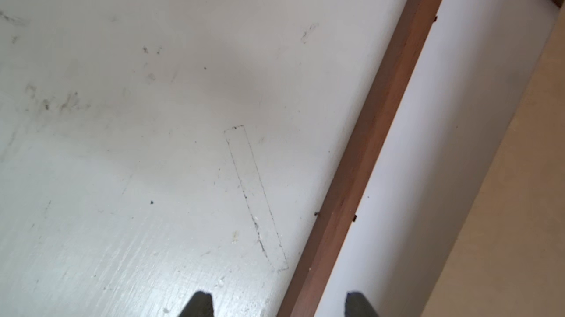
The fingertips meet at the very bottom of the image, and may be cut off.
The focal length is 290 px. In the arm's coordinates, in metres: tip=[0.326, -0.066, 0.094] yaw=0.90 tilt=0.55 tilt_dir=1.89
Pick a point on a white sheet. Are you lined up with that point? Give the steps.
White sheet: pixel (447, 134)
Spot straight below the gripper: (232, 232)
Offset right in the picture: about 0.157 m
Offset up in the picture: about 0.053 m
Picture right, in the arm's axes = (cos(yaw), sin(yaw)) = (cos(0.90), sin(0.90)) = (0.622, 0.783)
Picture up, in the arm's axes = (-sin(yaw), cos(yaw)) = (-0.783, 0.622)
Move = offset right * picture right + offset up * picture up = 0.157 * (0.622, 0.783) + 0.053 * (-0.783, 0.622) = (0.056, 0.156) m
Target = tip + move = (0.326, -0.066) + (0.056, 0.156) = (0.382, 0.090) m
Length of the move = sqrt(0.056^2 + 0.156^2) = 0.166 m
Lined up (within 0.02 m)? 0.166 >= 0.02, so no
